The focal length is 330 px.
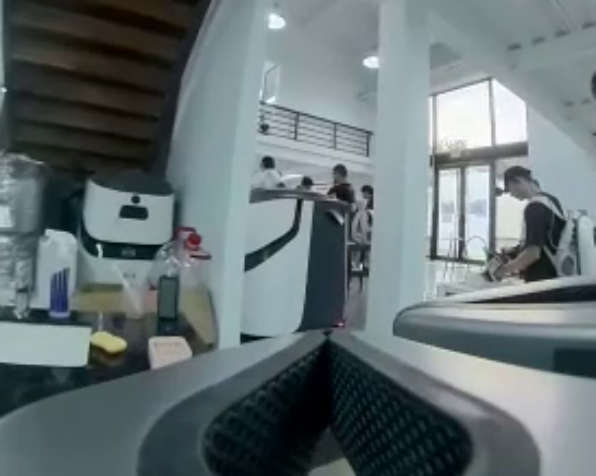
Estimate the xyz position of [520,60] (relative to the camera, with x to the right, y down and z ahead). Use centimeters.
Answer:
(213.1, -161.9, 241.8)

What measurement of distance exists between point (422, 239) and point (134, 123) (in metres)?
2.460

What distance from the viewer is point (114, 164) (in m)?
2.785

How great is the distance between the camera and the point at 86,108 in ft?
7.717

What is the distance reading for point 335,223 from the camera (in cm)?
203.5

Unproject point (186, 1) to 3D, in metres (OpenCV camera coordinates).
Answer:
(-0.782, -1.539, 1.784)

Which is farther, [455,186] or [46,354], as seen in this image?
[455,186]

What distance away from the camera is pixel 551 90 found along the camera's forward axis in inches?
123.39

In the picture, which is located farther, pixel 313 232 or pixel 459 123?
pixel 459 123

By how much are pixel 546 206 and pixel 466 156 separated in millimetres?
5045

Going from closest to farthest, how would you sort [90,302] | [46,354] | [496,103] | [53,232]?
[46,354], [53,232], [90,302], [496,103]

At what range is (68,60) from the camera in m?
1.865

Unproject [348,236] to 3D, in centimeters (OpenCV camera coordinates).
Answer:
(31.9, -0.3, 209.9)

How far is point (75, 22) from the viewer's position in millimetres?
1657

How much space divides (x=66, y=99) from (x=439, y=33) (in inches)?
115.28

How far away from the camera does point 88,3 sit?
1566 millimetres

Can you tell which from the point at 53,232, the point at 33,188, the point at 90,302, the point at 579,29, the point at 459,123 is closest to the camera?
the point at 53,232

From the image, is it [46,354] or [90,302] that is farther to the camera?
[90,302]

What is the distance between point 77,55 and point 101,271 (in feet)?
5.015

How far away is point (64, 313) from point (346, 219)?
1.580 meters

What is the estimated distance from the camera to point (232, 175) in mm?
1442

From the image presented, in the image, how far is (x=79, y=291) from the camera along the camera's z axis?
1.232 metres

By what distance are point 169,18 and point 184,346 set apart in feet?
6.634
